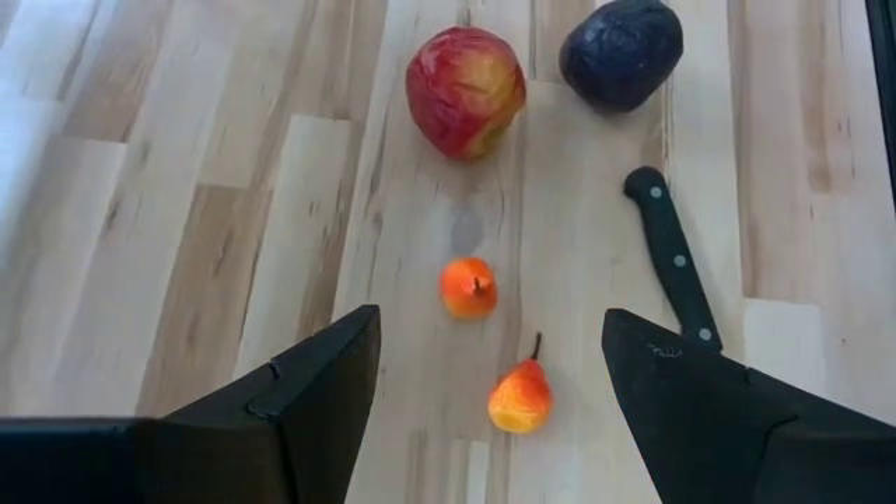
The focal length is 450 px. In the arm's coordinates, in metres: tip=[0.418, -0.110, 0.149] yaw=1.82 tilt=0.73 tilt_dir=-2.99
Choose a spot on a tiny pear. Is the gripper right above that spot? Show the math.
Tiny pear: at (520, 398)
Where the gripper would land: (451, 386)
Error right in the image ≈ 0.029 m
Error up in the image ≈ -0.007 m
Image right, in the arm's axes = (cos(yaw), sin(yaw)) = (cos(1.82), sin(1.82)) = (-0.247, 0.969)
Image up, in the arm's axes = (-sin(yaw), cos(yaw)) = (-0.969, -0.247)
Move = error right × image right + error up × image up = 0.029 × (-0.247, 0.969) + (-0.007) × (-0.969, -0.247) = (0.000, 0.030) m
Target = tip + move = (0.418, -0.110) + (0.000, 0.030) = (0.418, -0.080) m
Length of the move = √(0.000² + 0.030²) = 0.030 m
Lined up (within 0.02 m)? 0.030 ≥ 0.02, so no
